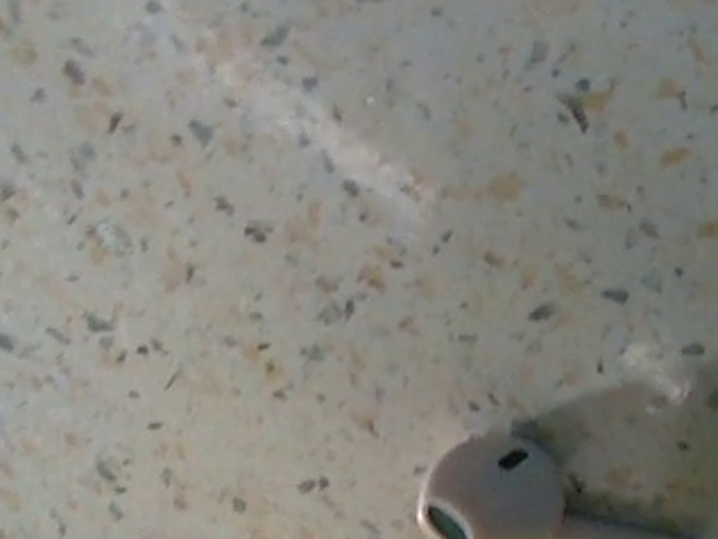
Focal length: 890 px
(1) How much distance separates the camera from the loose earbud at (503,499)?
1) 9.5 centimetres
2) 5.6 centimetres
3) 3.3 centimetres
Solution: 1
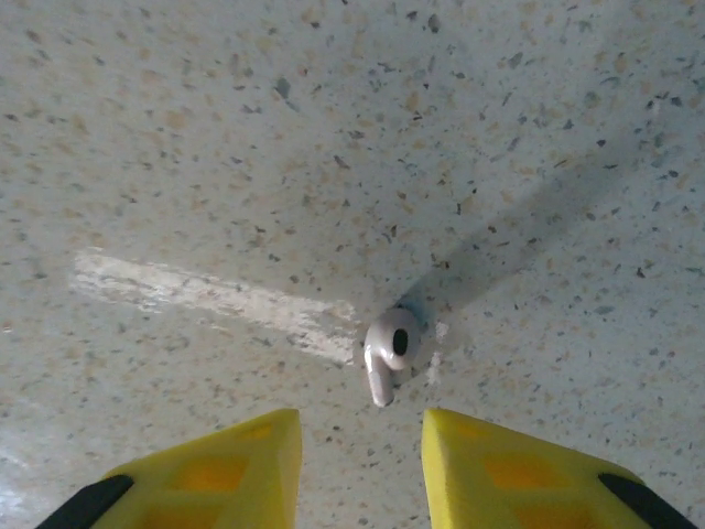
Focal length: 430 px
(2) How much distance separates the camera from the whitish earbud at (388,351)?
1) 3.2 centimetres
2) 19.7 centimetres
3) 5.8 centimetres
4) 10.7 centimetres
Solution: 4
